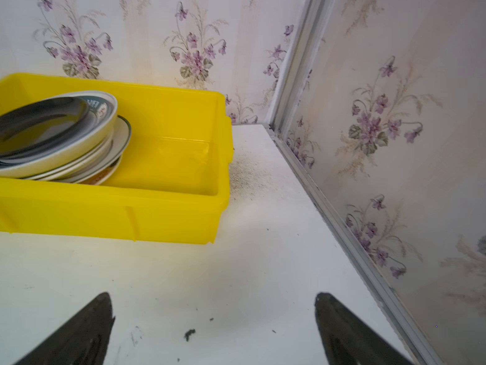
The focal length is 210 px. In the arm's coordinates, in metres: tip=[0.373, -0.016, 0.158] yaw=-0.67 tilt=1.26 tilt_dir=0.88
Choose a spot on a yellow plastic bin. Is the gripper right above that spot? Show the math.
Yellow plastic bin: pixel (163, 197)
Going straight down, the gripper lands at: (198, 359)
Gap right in the picture: about -0.041 m
Gap up in the picture: about 0.104 m
Picture right, in the arm's axes = (cos(yaw), sin(yaw)) = (cos(-0.67), sin(-0.67)) = (0.784, -0.621)
Picture up, in the arm's axes = (-sin(yaw), cos(yaw)) = (0.621, 0.784)
Move = gap right * picture right + gap up * picture up = -0.041 * (0.784, -0.621) + 0.104 * (0.621, 0.784) = (0.032, 0.107) m
Target = tip + move = (0.373, -0.016) + (0.032, 0.107) = (0.405, 0.091) m
Distance to move = sqrt(0.032^2 + 0.107^2) = 0.112 m
Lined up (within 0.02 m)? 0.112 >= 0.02, so no
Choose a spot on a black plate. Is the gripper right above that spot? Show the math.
Black plate: pixel (25, 130)
Going straight down, the gripper lands at: (198, 359)
Gap right in the picture: about -0.263 m
Gap up in the picture: about 0.237 m
Picture right, in the arm's axes = (cos(yaw), sin(yaw)) = (cos(-0.67), sin(-0.67)) = (0.784, -0.621)
Picture up, in the arm's axes = (-sin(yaw), cos(yaw)) = (0.621, 0.784)
Move = gap right * picture right + gap up * picture up = -0.263 * (0.784, -0.621) + 0.237 * (0.621, 0.784) = (-0.059, 0.349) m
Target = tip + move = (0.373, -0.016) + (-0.059, 0.349) = (0.314, 0.333) m
Distance to move = sqrt((-0.059)^2 + 0.349^2) = 0.354 m
Lined up (within 0.02 m)? 0.354 >= 0.02, so no
